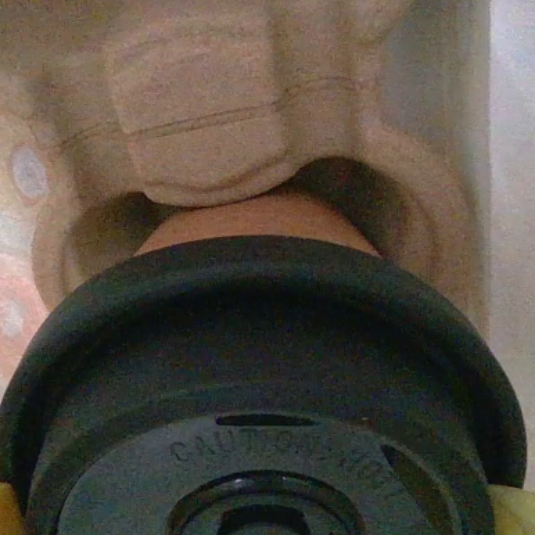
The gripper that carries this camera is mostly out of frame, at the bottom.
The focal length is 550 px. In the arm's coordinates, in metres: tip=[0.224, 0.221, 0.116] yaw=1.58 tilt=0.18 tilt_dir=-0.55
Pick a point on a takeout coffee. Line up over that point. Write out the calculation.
Takeout coffee: pixel (259, 442)
Where the gripper would land: (243, 512)
Error right in the image ≈ 0.002 m
Error up in the image ≈ 0.027 m
Image right, in the arm's axes = (cos(yaw), sin(yaw)) = (cos(1.58), sin(1.58)) = (-0.009, 1.000)
Image up, in the arm's axes = (-sin(yaw), cos(yaw)) = (-1.000, -0.009)
Move = error right * image right + error up * image up = 0.002 * (-0.009, 1.000) + 0.027 * (-1.000, -0.009) = (-0.027, 0.002) m
Goal = tip + move = (0.224, 0.221) + (-0.027, 0.002) = (0.197, 0.223) m
Length of the move = sqrt((-0.027)^2 + 0.002^2) = 0.027 m
Already lined up (within 0.02 m)? 0.027 >= 0.02, so no
